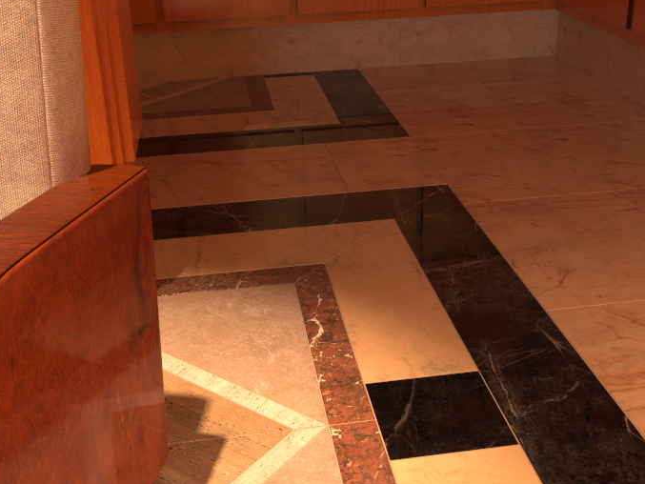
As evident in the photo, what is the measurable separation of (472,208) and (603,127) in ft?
3.18

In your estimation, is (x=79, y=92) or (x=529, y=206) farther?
(x=529, y=206)

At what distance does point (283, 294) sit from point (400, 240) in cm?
43

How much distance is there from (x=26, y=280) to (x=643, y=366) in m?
1.31

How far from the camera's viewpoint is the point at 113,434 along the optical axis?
1.27 meters

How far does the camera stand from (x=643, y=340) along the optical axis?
1.88 meters

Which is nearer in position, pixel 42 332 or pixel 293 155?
pixel 42 332

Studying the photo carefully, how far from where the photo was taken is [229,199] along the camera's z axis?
2681 millimetres

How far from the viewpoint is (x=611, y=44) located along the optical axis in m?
3.69

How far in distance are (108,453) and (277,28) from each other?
10.1 ft

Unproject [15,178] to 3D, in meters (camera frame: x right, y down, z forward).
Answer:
(-0.45, -0.09, 1.23)

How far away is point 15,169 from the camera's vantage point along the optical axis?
1.23 m

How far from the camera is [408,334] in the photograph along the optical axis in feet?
6.32

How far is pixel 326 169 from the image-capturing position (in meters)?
2.90

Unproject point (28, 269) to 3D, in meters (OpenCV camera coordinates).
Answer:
(-0.35, 0.03, 1.00)

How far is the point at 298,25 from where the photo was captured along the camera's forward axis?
404cm

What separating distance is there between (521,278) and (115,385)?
120 cm

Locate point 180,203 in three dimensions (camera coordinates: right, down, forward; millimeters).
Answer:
(-448, -122, 2665)

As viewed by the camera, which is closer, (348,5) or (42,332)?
(42,332)

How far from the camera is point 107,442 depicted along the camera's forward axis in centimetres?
125

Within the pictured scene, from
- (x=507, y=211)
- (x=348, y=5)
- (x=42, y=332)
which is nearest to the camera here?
(x=42, y=332)

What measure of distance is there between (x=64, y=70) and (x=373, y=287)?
110 centimetres

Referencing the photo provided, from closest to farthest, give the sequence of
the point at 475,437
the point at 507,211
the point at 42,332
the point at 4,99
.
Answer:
the point at 42,332
the point at 4,99
the point at 475,437
the point at 507,211
